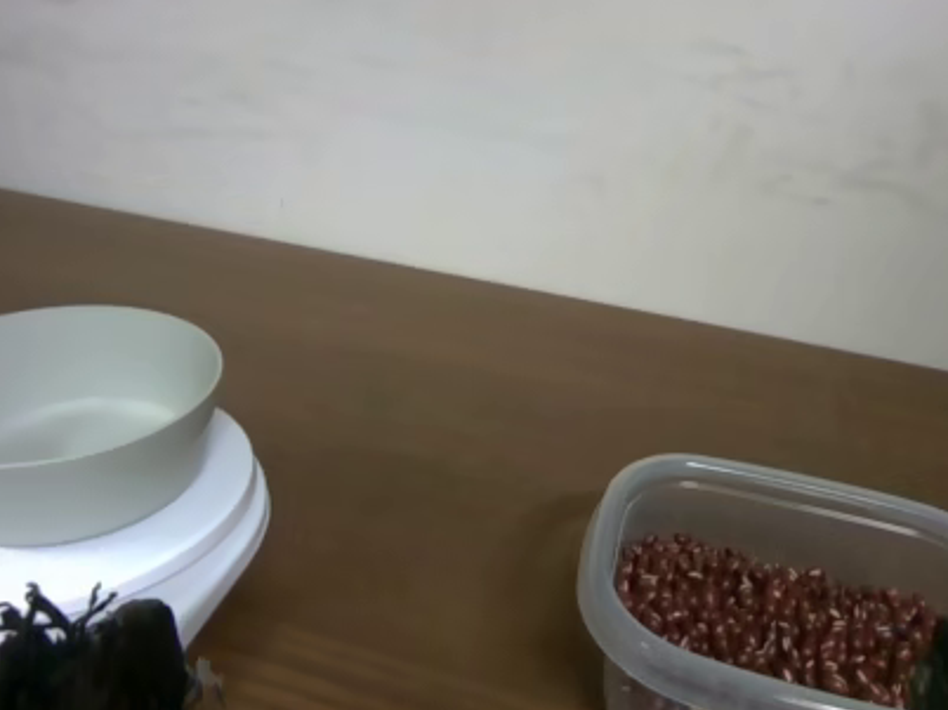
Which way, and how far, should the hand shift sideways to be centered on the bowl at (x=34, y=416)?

Left: 23.2 cm.

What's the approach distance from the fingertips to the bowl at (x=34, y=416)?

Approximately 22.0 cm.

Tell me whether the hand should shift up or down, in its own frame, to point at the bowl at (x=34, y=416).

Down.

